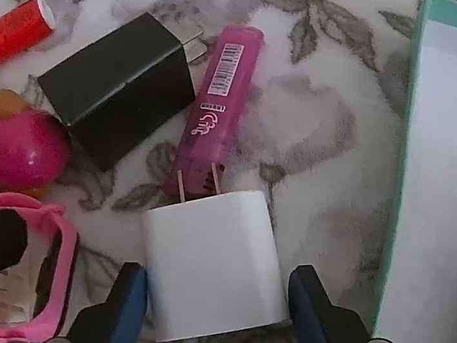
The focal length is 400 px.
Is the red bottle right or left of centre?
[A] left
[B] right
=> [A] left
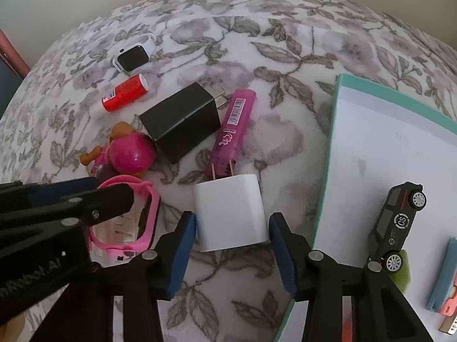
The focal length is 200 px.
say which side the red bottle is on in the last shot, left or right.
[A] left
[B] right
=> [A] left
